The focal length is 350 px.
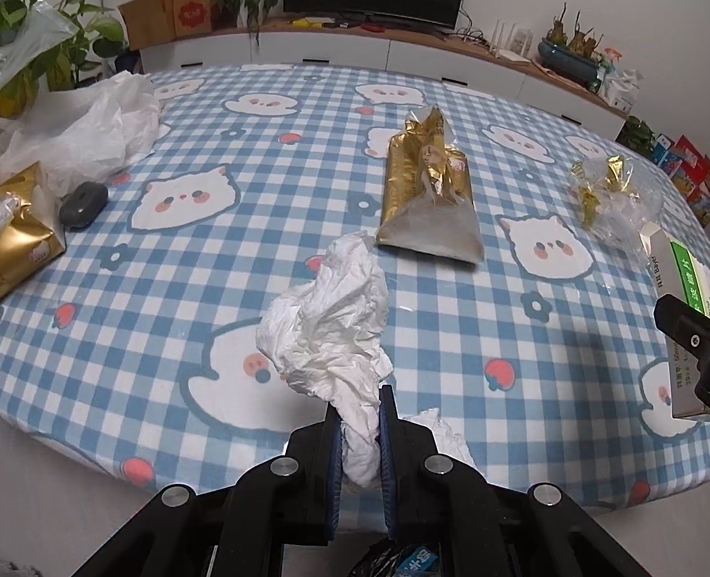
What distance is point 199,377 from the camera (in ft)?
0.635

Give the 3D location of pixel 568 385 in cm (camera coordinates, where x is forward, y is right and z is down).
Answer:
(21.1, 15.3, 6.7)

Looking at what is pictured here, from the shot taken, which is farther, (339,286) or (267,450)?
(267,450)

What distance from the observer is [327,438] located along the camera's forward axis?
0.295 ft

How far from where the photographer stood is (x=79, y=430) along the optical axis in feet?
0.524

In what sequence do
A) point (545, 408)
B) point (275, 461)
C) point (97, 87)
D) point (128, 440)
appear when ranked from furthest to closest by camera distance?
1. point (97, 87)
2. point (545, 408)
3. point (128, 440)
4. point (275, 461)

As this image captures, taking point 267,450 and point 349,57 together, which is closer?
point 267,450

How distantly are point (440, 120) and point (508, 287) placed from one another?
0.142 m

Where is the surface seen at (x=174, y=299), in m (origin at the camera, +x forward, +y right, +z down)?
(0.224, -0.126, 0.006)

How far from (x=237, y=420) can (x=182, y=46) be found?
5.407 ft

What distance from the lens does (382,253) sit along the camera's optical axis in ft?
0.863

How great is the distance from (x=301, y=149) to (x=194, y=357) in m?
0.236

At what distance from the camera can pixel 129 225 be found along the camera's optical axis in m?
0.262

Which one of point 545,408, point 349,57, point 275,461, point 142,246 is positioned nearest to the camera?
point 275,461

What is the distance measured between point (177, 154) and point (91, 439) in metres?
0.292

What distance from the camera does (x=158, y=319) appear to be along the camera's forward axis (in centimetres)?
21.3

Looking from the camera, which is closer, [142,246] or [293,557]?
[142,246]

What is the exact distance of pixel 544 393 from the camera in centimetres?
20.6

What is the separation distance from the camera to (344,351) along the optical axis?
116 millimetres

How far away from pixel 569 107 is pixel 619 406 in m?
1.535

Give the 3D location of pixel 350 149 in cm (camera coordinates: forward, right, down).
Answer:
(34.6, -0.5, -14.5)

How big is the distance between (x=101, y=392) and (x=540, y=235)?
0.380m

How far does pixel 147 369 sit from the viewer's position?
0.192 m
